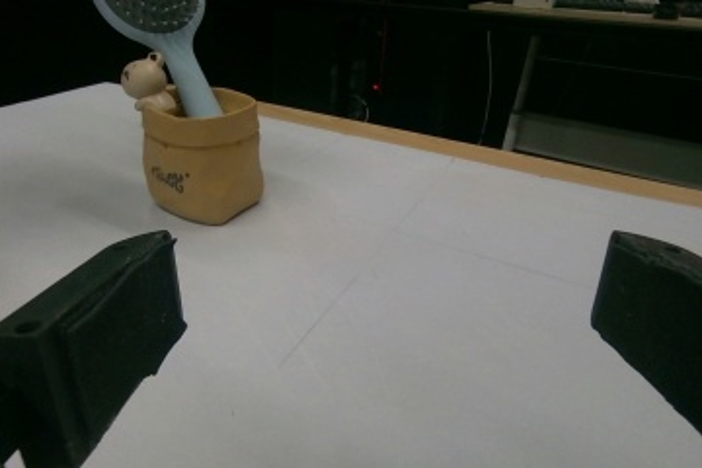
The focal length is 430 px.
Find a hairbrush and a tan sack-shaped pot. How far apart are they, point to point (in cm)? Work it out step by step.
Hairbrush: pixel (156, 22), depth ≈ 26.8 cm
Tan sack-shaped pot: pixel (203, 170), depth ≈ 27.2 cm
Gap across the image ≈ 9.8 cm
Depth gap = 27.2 − 26.8 = 0.4 cm
Straight-line distance = √(gap across the image² + depth gap²) = √(9.8² + 0.4²) = 9.8 cm
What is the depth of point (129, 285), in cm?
7.2
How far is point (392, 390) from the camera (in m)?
0.18
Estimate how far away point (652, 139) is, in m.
1.41
